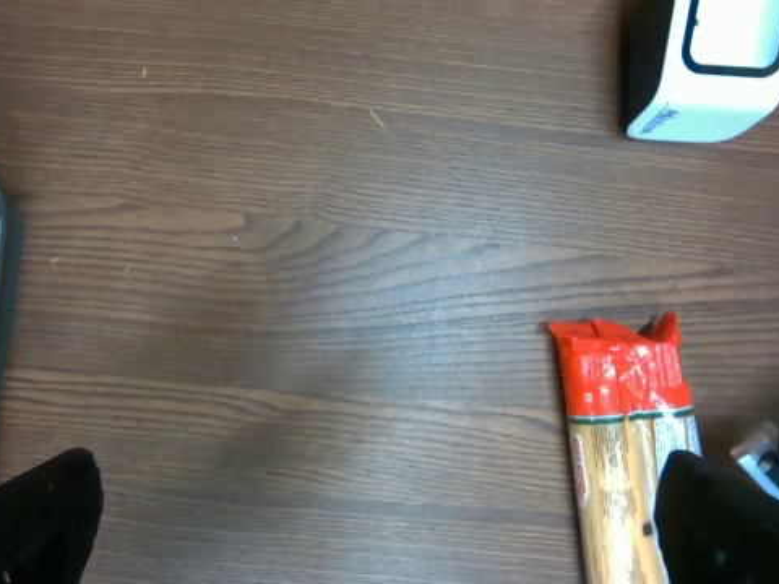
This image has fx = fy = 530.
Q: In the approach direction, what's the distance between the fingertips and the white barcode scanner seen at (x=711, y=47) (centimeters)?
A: About 31.1 cm.
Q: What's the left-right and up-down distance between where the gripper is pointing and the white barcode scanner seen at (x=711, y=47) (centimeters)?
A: 22.4 cm right, 6.7 cm up.
